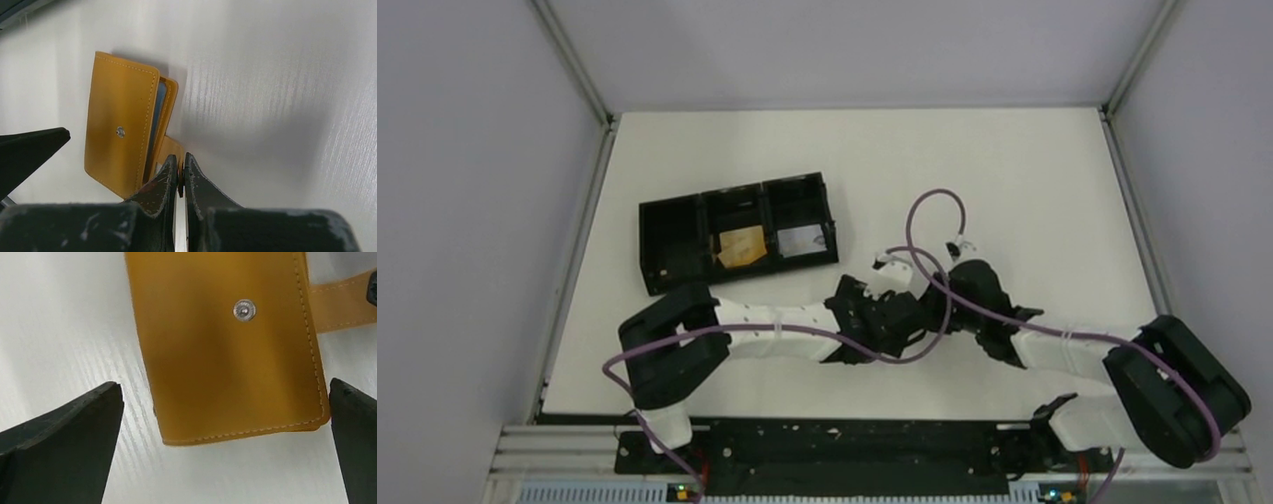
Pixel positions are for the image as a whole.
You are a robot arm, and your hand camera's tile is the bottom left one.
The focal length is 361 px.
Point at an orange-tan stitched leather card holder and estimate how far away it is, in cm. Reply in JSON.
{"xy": [217, 306], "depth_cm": 14.6}
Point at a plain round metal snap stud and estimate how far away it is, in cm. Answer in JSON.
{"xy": [243, 310], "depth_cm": 14.4}
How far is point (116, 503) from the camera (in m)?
0.186
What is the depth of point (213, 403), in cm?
15.1
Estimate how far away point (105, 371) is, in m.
0.177
